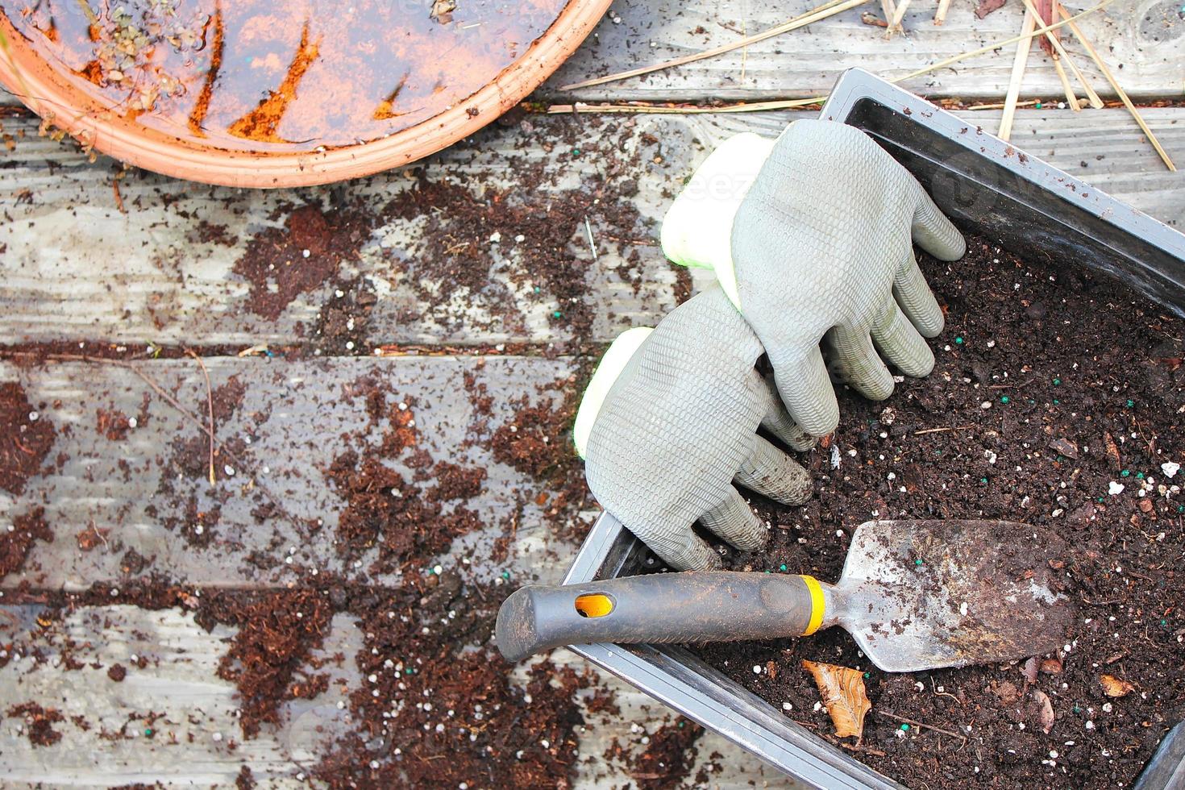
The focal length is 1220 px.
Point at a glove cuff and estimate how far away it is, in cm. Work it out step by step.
Position in the image: (713, 207)
Endpoints: (695, 267), (744, 131)
Apparent span = √((744 - 695)² + (267 - 131)²) = 145 px
Physical span ≈ 7.7 cm
Depth = focal length × physical span / apparent span = 1220 × 7.7 / 145 = 64.8 cm
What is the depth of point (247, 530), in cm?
81.1
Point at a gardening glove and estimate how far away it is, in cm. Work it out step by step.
Position in the image: (817, 257)
Endpoints: (736, 136), (892, 385)
Apparent span = √((892 - 736)² + (385 - 136)²) = 294 px
Physical span ≈ 15.2 cm
Depth = focal length × physical span / apparent span = 1220 × 15.2 / 294 = 63.1 cm
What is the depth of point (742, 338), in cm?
62.5
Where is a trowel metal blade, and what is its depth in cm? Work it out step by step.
Position in the image: (952, 593)
Endpoints: (838, 591), (1063, 596)
Apparent span = √((1063 - 838)² + (596 - 591)²) = 225 px
Physical span ≈ 12.4 cm
Depth = focal length × physical span / apparent span = 1220 × 12.4 / 225 = 67.2 cm
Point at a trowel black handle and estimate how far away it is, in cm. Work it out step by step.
Position in the image: (659, 611)
Endpoints: (498, 621), (822, 600)
Apparent span = √((822 - 498)² + (621 - 600)²) = 325 px
Physical span ≈ 15.6 cm
Depth = focal length × physical span / apparent span = 1220 × 15.6 / 325 = 58.6 cm
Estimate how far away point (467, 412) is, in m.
0.808
